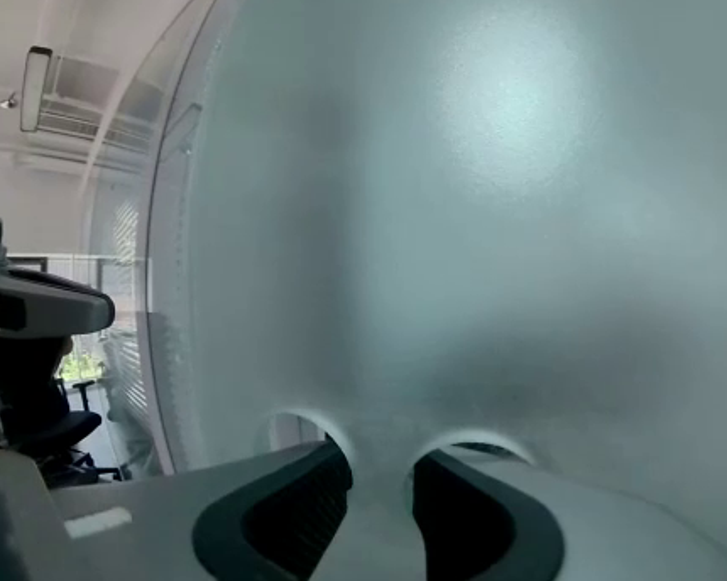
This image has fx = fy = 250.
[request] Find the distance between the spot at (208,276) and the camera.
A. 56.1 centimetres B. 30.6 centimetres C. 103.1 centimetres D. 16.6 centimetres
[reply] B
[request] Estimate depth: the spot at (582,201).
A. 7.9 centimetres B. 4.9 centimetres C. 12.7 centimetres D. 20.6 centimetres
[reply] C
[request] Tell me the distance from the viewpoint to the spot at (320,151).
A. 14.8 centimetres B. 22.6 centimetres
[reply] B
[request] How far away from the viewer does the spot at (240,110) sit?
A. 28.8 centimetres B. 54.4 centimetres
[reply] A
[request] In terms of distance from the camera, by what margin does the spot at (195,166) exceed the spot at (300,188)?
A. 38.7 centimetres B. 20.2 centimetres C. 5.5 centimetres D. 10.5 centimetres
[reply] D
